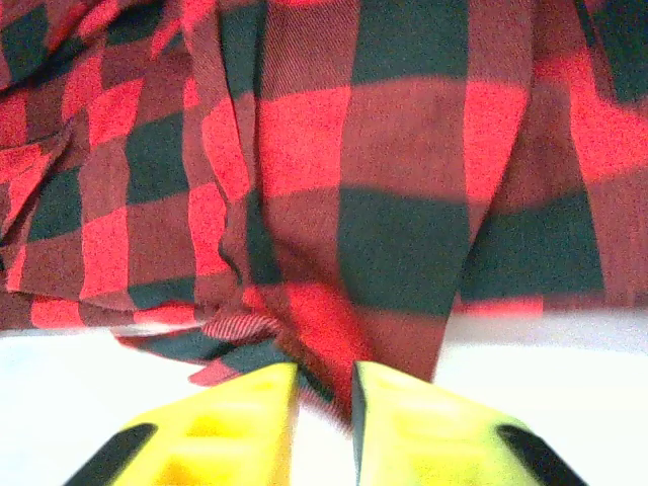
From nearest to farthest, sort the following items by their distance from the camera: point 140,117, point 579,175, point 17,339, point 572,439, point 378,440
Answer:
point 378,440, point 579,175, point 572,439, point 140,117, point 17,339

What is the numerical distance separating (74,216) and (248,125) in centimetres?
13.2

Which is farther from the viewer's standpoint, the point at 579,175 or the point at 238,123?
the point at 238,123

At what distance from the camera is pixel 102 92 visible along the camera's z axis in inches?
9.03

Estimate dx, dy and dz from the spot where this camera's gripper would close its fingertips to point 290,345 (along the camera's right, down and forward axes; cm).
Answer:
(-1.1, -0.3, 2.6)

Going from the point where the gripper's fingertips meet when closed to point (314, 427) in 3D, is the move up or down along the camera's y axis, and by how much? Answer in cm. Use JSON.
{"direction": "down", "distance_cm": 4.5}

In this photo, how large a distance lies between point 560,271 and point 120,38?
25.6cm

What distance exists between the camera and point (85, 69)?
0.243 m

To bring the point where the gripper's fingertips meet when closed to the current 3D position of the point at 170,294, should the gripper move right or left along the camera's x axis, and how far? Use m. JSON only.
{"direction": "left", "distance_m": 0.071}

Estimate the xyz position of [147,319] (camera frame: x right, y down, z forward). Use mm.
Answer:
(-87, 38, 196)

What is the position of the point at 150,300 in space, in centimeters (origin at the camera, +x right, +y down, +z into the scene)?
(-8.1, 2.7, 18.8)

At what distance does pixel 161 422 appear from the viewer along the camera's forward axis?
2.56 inches

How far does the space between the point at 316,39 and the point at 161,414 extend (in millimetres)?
131

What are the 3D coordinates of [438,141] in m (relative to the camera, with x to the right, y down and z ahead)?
(0.036, -0.032, 0.123)

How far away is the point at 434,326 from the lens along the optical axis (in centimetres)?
12.1

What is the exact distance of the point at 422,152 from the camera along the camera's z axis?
0.124m

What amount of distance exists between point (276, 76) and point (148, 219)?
94 mm

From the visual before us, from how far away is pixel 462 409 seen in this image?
0.070m

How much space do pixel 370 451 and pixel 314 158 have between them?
96 millimetres

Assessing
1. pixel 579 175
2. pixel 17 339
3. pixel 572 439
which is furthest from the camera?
pixel 17 339

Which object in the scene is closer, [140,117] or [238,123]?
[238,123]

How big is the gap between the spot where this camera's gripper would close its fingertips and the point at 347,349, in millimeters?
28

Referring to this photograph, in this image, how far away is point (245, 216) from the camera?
142 millimetres

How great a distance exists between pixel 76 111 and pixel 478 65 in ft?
0.751

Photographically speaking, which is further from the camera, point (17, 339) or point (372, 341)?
point (17, 339)

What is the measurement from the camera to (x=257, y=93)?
149 mm

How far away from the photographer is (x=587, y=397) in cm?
13.3
